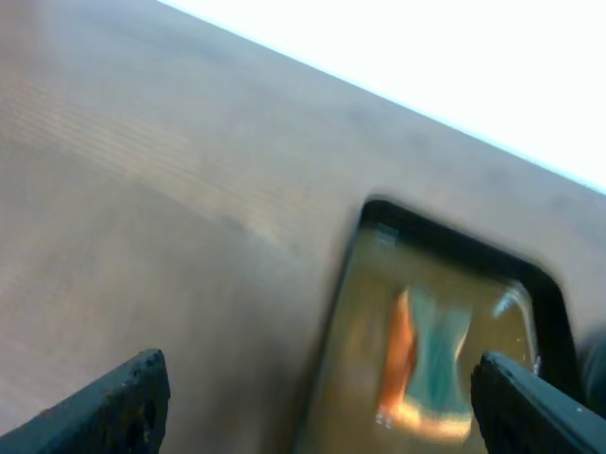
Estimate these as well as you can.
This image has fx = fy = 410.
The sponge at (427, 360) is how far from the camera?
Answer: About 26.2 cm
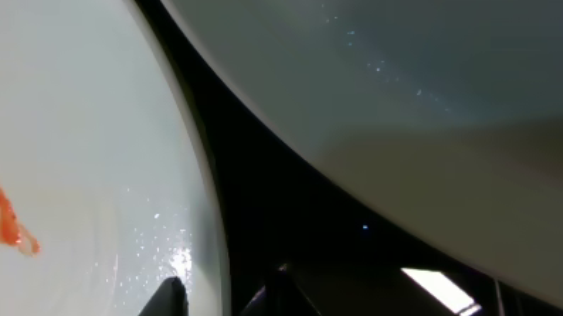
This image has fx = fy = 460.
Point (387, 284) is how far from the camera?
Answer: About 10.1 cm
